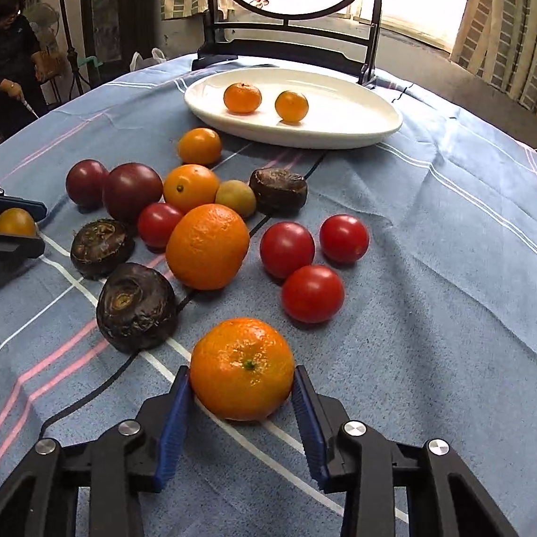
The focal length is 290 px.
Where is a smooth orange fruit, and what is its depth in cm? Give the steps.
Location: (242, 363)
Edges: (190, 362), (293, 375)
Apparent span = sqrt((293 - 190)^2 + (375 - 362)^2) = 104 px
Actual span: about 4.0 cm
Depth = focal length * actual span / apparent span = 290 * 4.0 / 104 = 11.2 cm
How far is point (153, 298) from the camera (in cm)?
13.2
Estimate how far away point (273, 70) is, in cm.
33.2
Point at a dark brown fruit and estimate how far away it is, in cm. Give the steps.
Location: (279, 191)
Edges: (252, 191), (307, 191)
Apparent span = 307 - 252 = 55 px
Actual span: about 3.7 cm
Depth = focal length * actual span / apparent span = 290 * 3.7 / 55 = 19.5 cm
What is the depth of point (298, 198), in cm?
18.2
